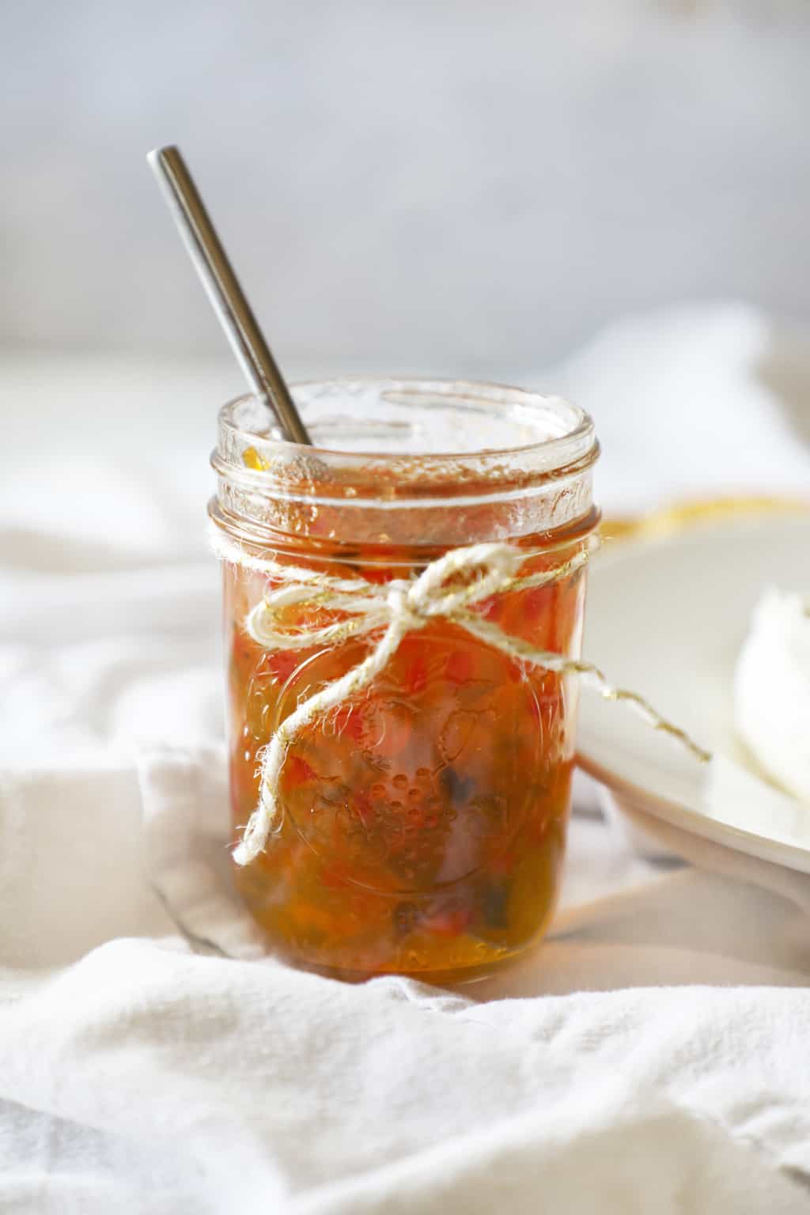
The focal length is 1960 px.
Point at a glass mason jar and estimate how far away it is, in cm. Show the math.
Location: (444, 705)
Opposite edges: (405, 380), (405, 972)
Size in pixels = 972 − 380 = 592 px
Real size ≈ 10.8 cm
Depth = focal length × real size / size in pixels = 1960 × 10.8 / 592 = 35.8 cm
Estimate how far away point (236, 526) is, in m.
0.358
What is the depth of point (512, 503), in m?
0.348
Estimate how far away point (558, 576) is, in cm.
35.6
